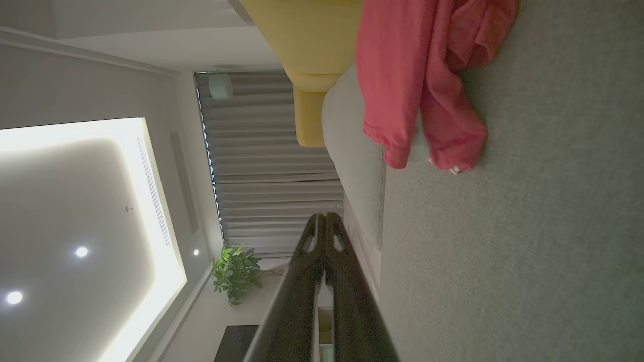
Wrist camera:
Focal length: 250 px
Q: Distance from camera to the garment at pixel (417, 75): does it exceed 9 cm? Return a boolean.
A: true
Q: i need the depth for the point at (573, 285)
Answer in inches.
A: I'd estimate 4.3 in.
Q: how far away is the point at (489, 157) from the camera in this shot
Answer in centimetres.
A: 15.5 cm from the camera.
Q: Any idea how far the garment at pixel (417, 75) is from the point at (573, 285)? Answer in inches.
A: It's about 5.5 in.
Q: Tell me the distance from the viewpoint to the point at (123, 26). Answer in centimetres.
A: Estimated at 147.1 cm.
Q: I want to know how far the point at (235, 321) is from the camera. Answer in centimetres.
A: Looks like 304.6 cm.
